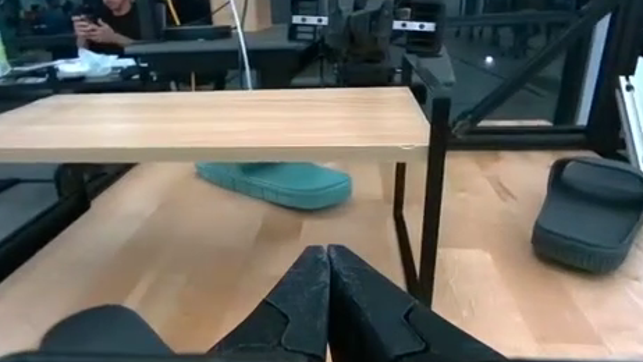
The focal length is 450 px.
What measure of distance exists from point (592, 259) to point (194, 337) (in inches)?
13.56

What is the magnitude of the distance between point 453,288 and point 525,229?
15.0 cm

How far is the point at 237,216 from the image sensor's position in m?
0.529

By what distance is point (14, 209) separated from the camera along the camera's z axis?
2.388 m

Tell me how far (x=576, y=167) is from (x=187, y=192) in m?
0.482

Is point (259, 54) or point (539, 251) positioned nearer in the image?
point (539, 251)

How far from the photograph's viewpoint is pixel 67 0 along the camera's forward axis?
3.274 meters

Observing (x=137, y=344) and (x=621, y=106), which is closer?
(x=137, y=344)

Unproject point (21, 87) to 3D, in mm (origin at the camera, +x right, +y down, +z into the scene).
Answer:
(-1287, -404, 1826)

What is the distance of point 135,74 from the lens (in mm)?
1891

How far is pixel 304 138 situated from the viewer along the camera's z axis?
12.45 inches

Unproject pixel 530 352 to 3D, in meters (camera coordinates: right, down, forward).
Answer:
(0.148, 0.122, 0.329)

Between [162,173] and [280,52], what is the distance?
47.0 centimetres

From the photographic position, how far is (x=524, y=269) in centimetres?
42.6

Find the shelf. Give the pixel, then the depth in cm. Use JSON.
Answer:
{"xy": [185, 128], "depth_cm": 34.5}

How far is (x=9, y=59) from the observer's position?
201.2cm

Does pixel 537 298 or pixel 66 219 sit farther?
pixel 66 219

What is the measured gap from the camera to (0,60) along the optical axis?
6.381ft

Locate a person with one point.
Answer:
(107, 7)
